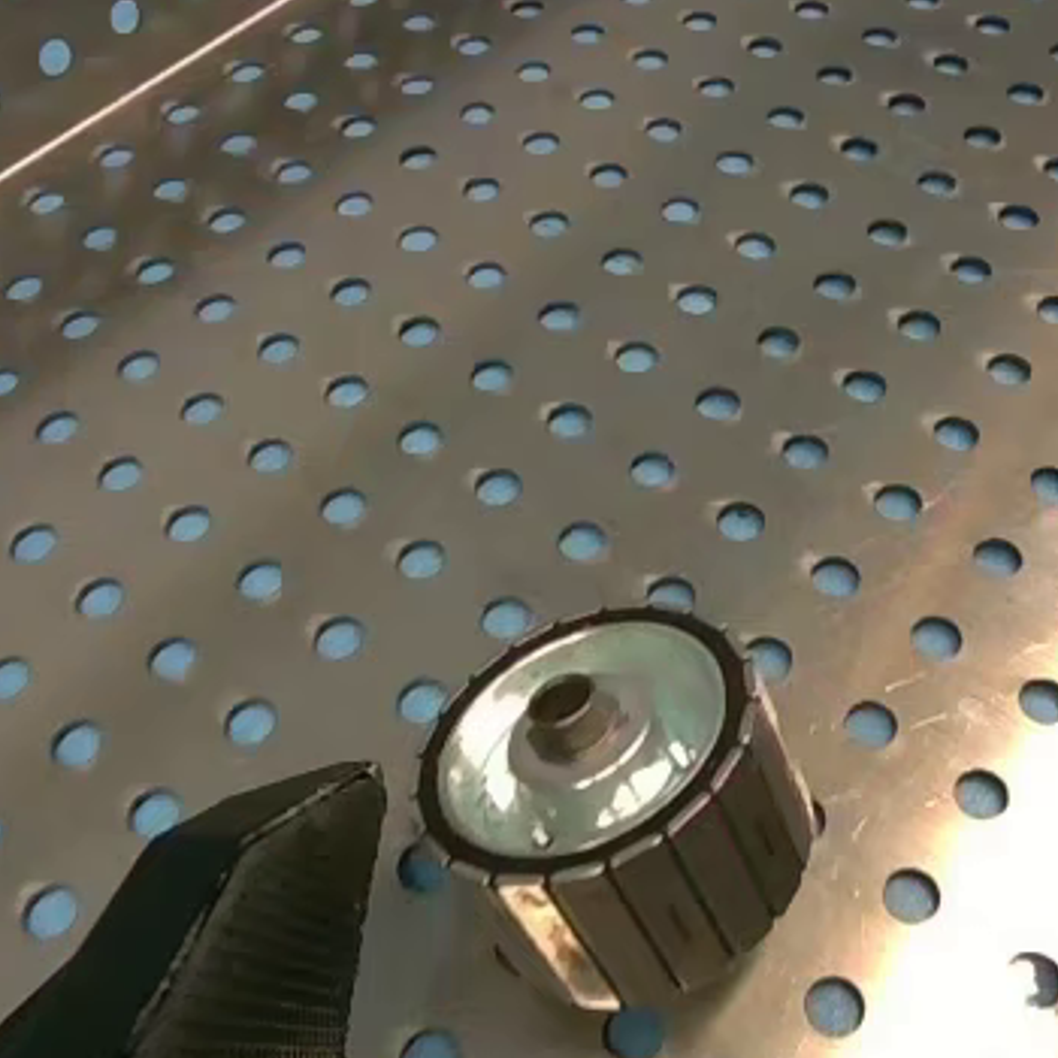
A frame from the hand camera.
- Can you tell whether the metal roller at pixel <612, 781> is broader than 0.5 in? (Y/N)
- Y
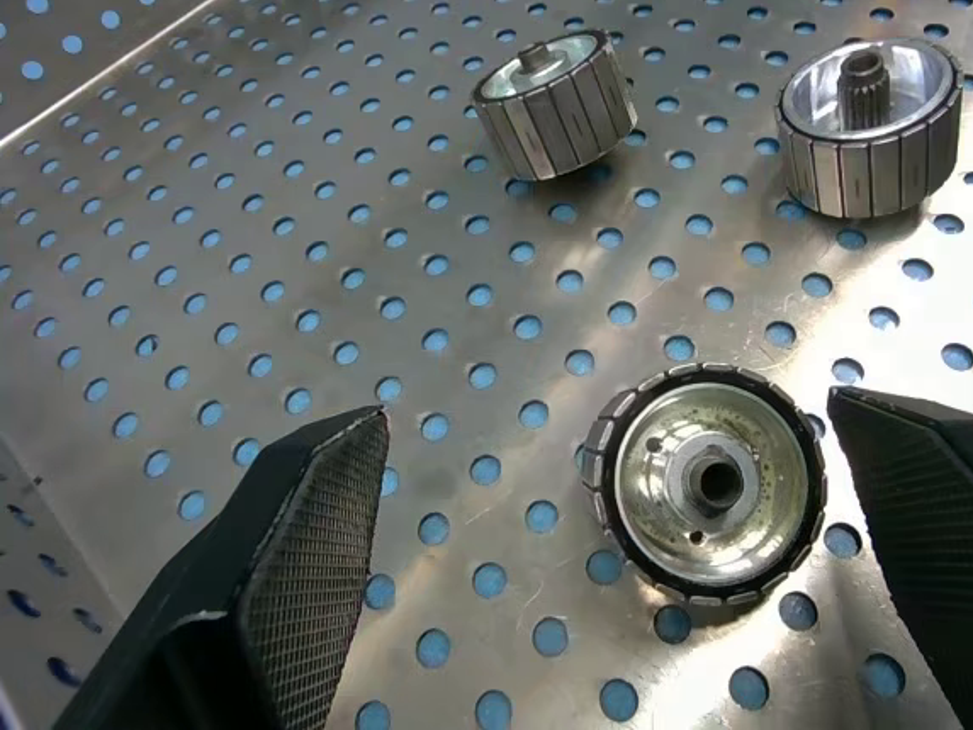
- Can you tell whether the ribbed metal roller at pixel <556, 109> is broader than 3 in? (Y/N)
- N
